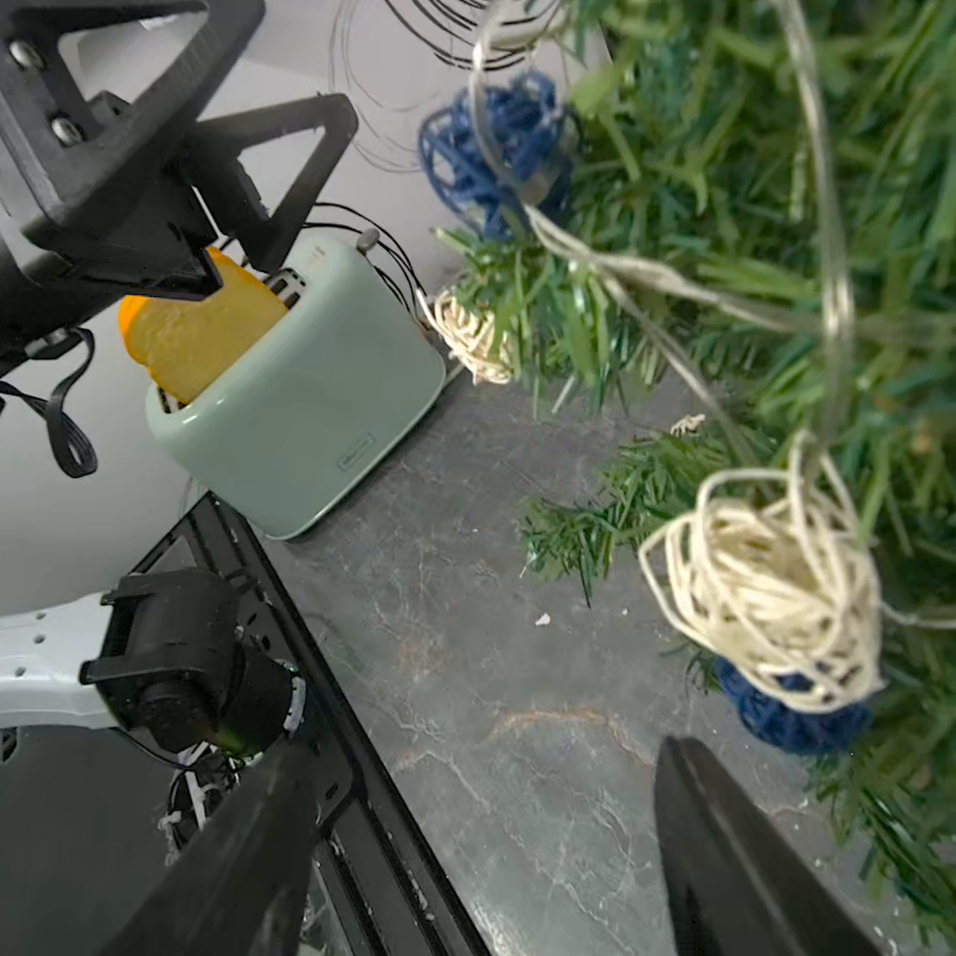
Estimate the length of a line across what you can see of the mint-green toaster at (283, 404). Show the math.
Real span ≈ 21.6 cm
Edge pixels: (203, 485), (392, 295)
Span in pixels = √((392 − 203)² + (485 − 295)²) = 268 px
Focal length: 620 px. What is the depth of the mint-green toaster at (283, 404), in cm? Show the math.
Depth = focal length × real span ÷ span in pixels = 620 × 21.6 ÷ 268 = 50.0 cm
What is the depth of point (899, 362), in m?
0.078
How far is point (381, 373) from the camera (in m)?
0.544
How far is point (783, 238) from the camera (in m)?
0.099
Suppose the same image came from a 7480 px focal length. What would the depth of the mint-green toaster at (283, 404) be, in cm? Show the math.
Depth = focal length × real span ÷ span in pixels = 7480 × 21.6 ÷ 268 = 602.9 cm
